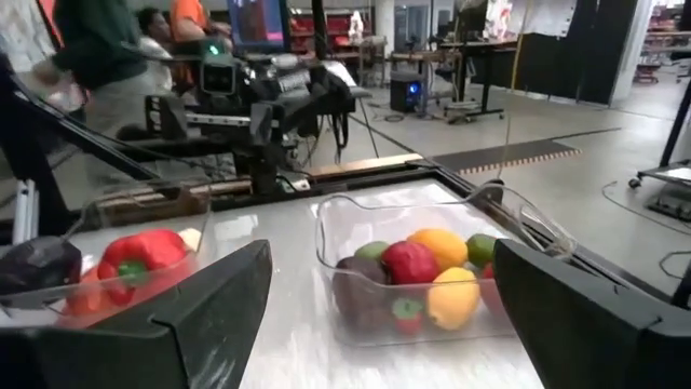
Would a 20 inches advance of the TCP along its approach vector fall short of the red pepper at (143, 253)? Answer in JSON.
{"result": false}
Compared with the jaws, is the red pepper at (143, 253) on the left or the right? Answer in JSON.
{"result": "left"}
